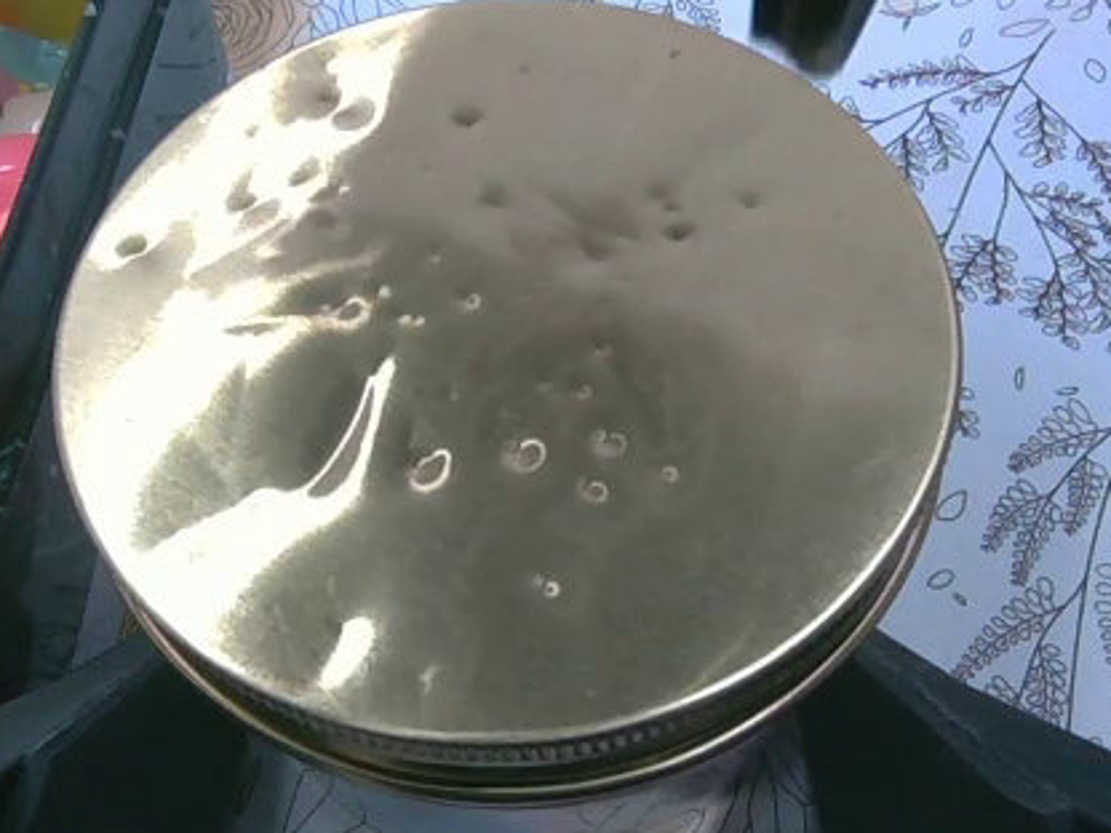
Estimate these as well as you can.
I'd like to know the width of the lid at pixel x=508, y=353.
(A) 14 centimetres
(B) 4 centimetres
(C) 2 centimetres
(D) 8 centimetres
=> (D) 8 centimetres
